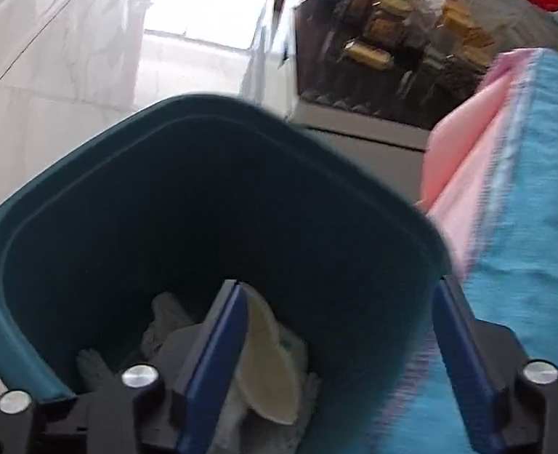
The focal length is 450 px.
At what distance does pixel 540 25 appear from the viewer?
5.381ft

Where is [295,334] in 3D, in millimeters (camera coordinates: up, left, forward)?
(-79, -11, 325)

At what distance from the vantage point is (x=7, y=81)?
1153mm

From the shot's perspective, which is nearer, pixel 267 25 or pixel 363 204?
pixel 363 204

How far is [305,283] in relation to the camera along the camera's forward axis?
0.298 metres

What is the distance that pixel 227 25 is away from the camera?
170.8 centimetres

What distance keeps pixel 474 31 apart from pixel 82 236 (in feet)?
3.402

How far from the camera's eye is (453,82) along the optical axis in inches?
35.94

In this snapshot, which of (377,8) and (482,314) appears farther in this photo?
(377,8)

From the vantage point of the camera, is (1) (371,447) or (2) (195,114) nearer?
(1) (371,447)

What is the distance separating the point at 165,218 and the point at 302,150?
102 mm

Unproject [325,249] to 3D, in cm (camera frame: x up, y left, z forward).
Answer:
(-1.4, -2.9, 27.6)

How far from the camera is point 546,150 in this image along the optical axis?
222 mm

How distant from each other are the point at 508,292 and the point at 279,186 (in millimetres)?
155

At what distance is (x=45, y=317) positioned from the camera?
225 mm

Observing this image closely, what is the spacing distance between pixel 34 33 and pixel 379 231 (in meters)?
1.595

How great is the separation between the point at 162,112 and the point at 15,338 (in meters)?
0.147

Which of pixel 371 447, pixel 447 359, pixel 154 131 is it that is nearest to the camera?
pixel 447 359

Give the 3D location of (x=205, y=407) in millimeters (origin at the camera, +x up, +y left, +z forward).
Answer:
(-36, 15, 83)

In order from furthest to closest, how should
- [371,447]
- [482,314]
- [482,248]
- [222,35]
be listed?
[222,35] → [482,248] → [482,314] → [371,447]

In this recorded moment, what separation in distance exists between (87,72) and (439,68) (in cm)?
106.0

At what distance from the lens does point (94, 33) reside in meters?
1.429

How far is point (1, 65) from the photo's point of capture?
118.7 cm
